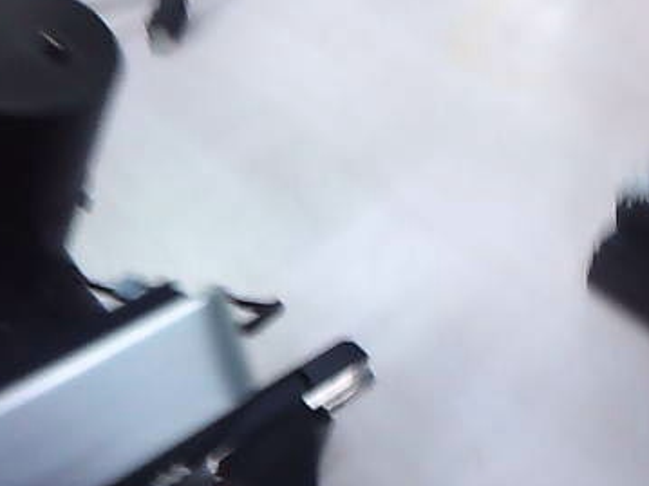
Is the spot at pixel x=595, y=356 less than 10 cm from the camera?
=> no
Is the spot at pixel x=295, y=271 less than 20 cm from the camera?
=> no
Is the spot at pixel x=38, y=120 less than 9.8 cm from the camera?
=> no
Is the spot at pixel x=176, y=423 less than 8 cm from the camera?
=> no
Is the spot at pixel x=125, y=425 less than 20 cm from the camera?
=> yes
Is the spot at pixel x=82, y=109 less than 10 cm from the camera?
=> no
